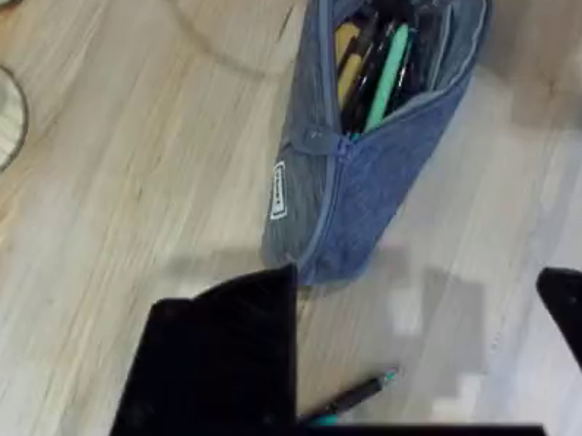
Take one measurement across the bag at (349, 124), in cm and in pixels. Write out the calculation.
True span ~ 10.8 cm
Edge pixels: (287, 112), (439, 142)
Apparent span = sqrt((439 - 287)**2 + (142 - 112)**2) = 155 px
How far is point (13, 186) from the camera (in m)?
0.402
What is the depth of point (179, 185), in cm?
40.2
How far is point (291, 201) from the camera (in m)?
0.341
